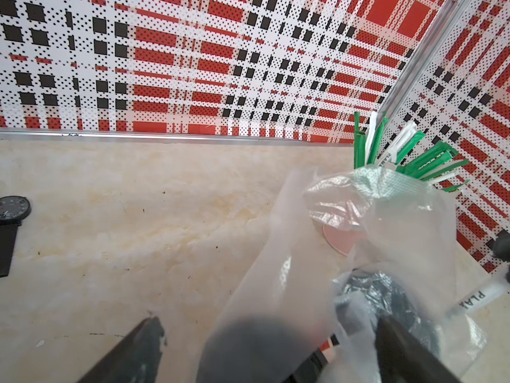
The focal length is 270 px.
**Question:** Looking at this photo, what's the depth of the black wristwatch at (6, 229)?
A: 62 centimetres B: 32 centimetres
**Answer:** B

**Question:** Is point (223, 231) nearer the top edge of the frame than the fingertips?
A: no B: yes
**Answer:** B

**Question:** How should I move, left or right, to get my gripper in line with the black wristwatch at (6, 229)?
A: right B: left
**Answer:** B

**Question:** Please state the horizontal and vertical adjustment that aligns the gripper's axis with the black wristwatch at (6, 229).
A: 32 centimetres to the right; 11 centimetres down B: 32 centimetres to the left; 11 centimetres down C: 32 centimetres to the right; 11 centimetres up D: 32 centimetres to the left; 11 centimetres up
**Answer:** B

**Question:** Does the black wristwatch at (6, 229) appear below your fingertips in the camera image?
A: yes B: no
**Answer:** B

